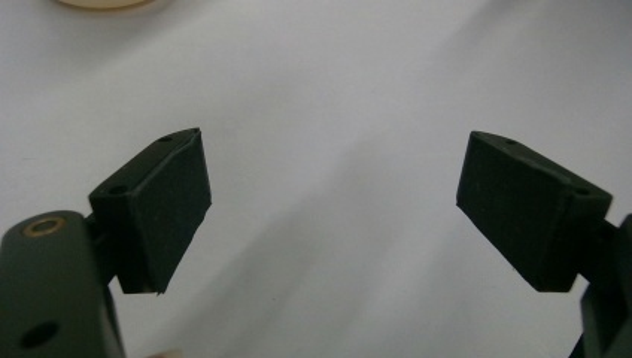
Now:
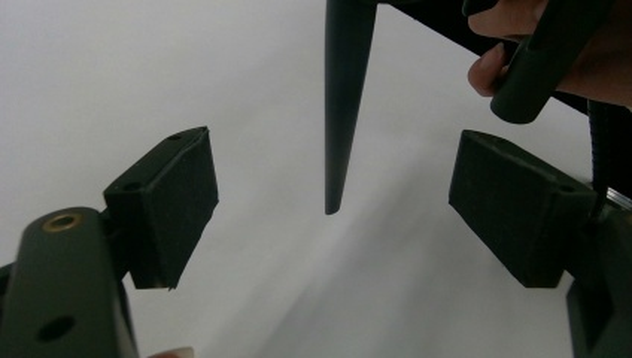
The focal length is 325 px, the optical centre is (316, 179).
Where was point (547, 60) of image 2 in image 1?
out of view
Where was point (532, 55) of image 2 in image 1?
out of view
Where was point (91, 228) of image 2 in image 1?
on the gripper
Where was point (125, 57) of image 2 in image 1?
out of view
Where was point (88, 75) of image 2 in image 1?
out of view
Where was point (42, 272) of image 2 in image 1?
on the gripper
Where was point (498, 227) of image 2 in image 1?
on the gripper
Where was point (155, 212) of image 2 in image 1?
on the gripper
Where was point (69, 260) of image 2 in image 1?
on the gripper
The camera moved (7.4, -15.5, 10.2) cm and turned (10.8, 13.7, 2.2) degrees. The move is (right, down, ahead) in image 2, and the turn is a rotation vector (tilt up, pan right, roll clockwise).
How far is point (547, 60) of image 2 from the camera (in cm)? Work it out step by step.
Same point in image 1: out of view, so can't triangulate
Estimated depth ≈ 14.7 cm
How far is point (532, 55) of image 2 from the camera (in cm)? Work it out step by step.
Same point in image 1: out of view, so can't triangulate
Estimated depth ≈ 15.1 cm
